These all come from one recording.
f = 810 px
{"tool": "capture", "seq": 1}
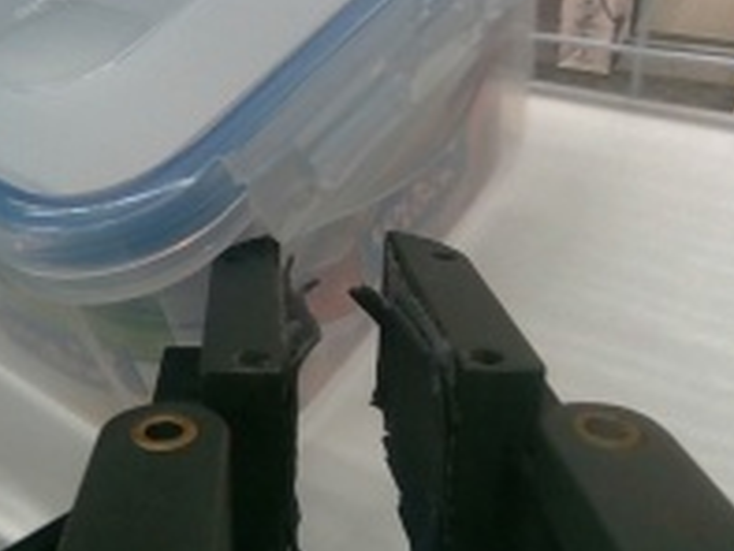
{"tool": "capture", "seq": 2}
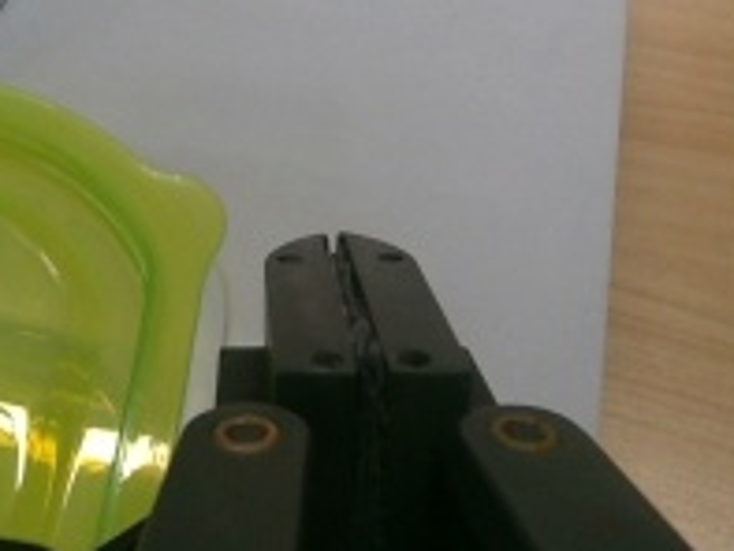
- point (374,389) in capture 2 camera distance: 8.0cm
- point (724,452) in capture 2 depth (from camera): 18.5cm
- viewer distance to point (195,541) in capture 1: 5.9cm
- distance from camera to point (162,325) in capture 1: 11.9cm
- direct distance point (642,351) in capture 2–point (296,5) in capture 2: 12.8cm
